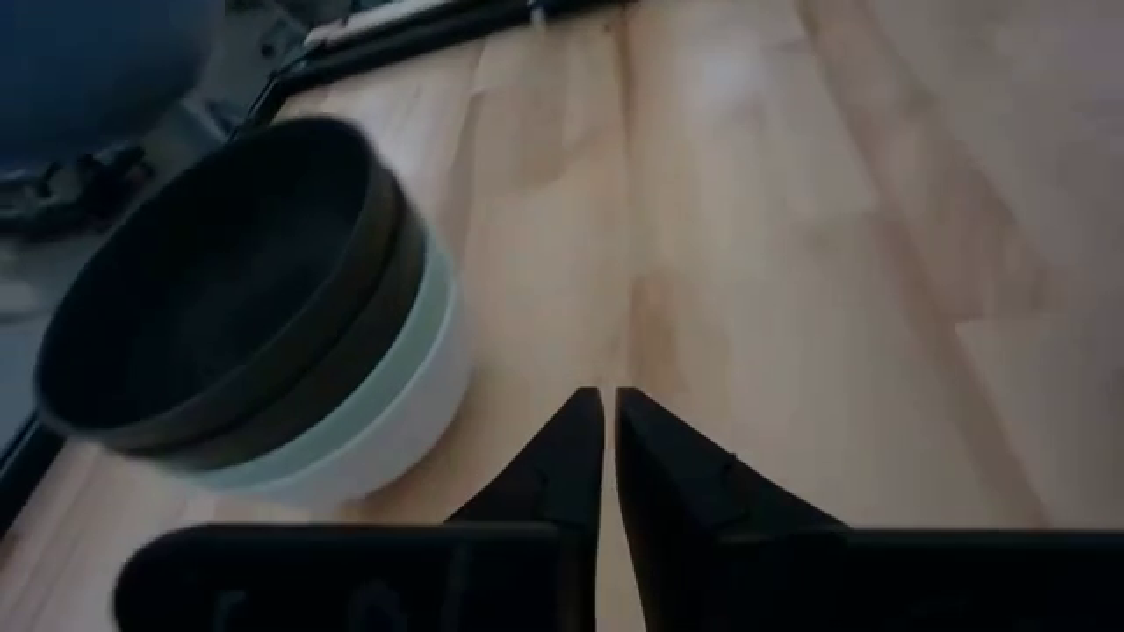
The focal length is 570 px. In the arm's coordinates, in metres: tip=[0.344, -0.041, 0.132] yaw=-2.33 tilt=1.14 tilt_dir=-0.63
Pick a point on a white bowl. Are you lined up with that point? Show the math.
White bowl: pixel (357, 450)
Where the gripper would land if lowered vertically: (703, 631)
Error right in the image ≈ -0.112 m
Error up in the image ≈ 0.052 m
Image right, in the arm's axes = (cos(yaw), sin(yaw)) = (cos(-2.33), sin(-2.33)) = (-0.688, -0.725)
Image up, in the arm's axes = (-sin(yaw), cos(yaw)) = (0.725, -0.688)
Move = error right × image right + error up × image up = -0.112 × (-0.688, -0.725) + 0.052 × (0.725, -0.688) = (0.115, 0.045) m
Goal = tip + move = (0.344, -0.041) + (0.115, 0.045) = (0.459, 0.004) m
Distance to move = √(0.115² + 0.045²) = 0.123 m
Lined up (within 0.02 m)? 0.123 ≥ 0.02, so no
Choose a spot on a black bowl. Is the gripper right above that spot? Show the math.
Black bowl: pixel (220, 290)
Where the gripper would land if lowered vertically: (703, 631)
Error right in the image ≈ -0.191 m
Error up in the image ≈ 0.134 m
Image right, in the arm's axes = (cos(yaw), sin(yaw)) = (cos(-2.33), sin(-2.33)) = (-0.688, -0.725)
Image up, in the arm's axes = (-sin(yaw), cos(yaw)) = (0.725, -0.688)
Move = error right × image right + error up × image up = -0.191 × (-0.688, -0.725) + 0.134 × (0.725, -0.688) = (0.229, 0.046) m
Goal = tip + move = (0.344, -0.041) + (0.229, 0.046) = (0.573, 0.005) m
Distance to move = √(0.229² + 0.046²) = 0.234 m
Lined up (within 0.02 m)? 0.234 ≥ 0.02, so no
